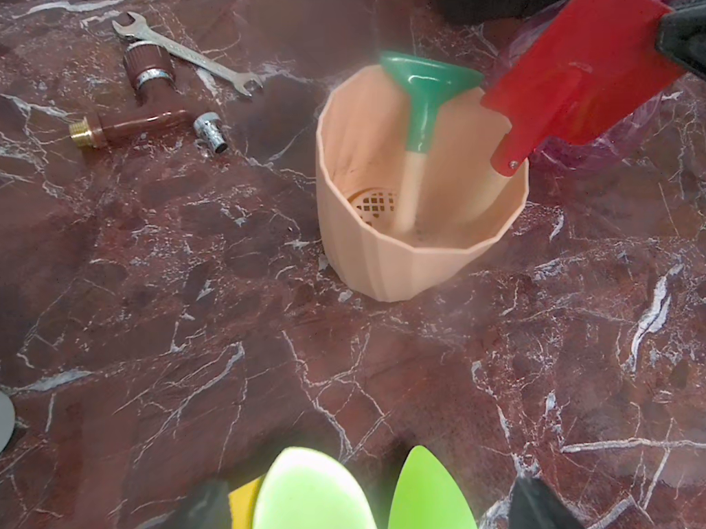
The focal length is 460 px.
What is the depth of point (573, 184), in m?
0.47
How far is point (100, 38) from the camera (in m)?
0.43
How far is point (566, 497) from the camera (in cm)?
33.6
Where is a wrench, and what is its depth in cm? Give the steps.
Pixel: (247, 82)
Edge pixels: (129, 24), (260, 88)
Span in pixels = √((260 - 129)² + (88 - 24)²) = 146 px
Real span ≈ 13.3 cm
Depth = focal length × real span / span in pixels = 460 × 13.3 / 146 = 41.9 cm
